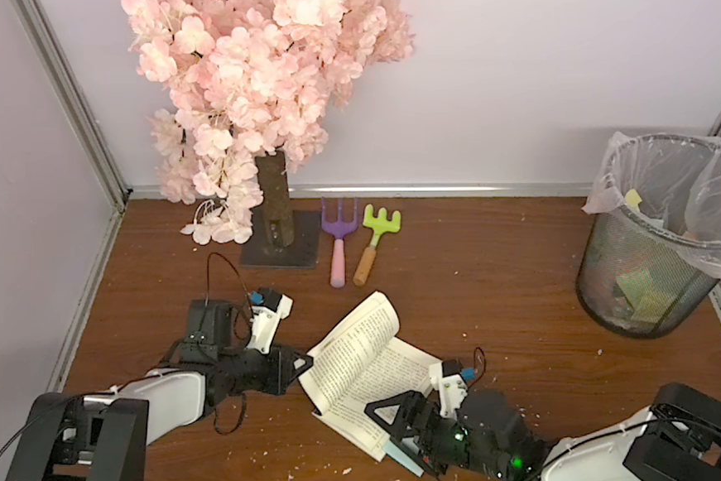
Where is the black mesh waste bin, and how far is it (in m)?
(636, 278), 0.940 m
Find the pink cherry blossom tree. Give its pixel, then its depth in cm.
(247, 23), 68.8 cm
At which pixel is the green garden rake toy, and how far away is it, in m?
(378, 223), 1.176 m
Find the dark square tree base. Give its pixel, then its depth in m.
(302, 251), 1.146 m
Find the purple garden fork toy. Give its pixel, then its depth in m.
(338, 229), 1.169 m
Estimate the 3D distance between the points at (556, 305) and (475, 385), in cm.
28.7
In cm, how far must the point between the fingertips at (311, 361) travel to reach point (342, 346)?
5.3
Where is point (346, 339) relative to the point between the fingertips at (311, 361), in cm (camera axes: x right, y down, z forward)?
5.4, -3.4, 0.4
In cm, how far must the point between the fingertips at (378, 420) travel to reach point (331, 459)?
10.0
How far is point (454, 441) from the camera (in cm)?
76.7
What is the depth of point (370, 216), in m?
1.183
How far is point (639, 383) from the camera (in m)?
0.976
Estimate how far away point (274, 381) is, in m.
0.833
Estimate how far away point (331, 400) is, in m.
0.907
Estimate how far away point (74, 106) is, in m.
1.079
